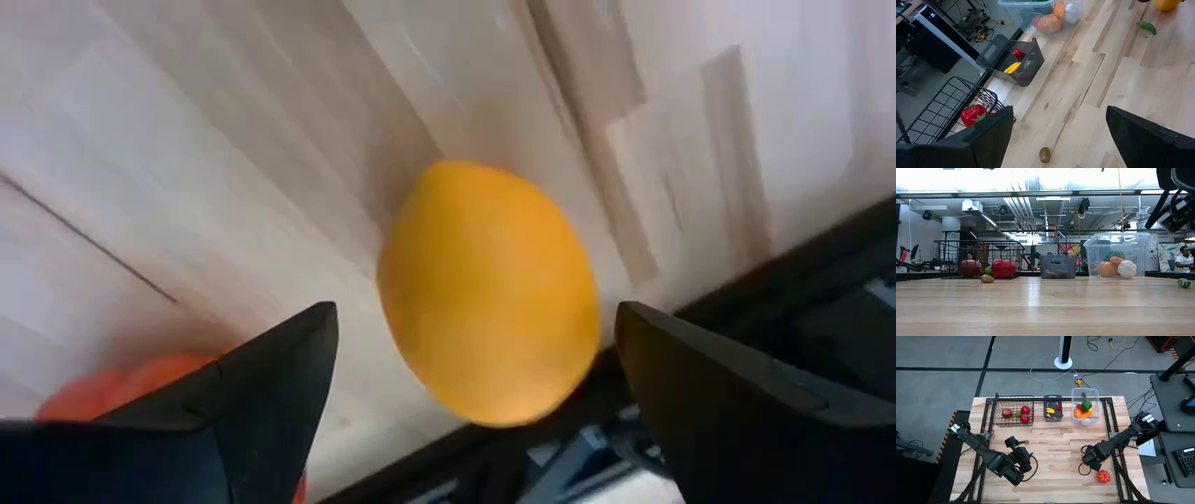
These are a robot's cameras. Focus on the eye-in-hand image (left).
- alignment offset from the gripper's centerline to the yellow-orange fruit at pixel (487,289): 0.001 metres to the left, then 0.011 metres up
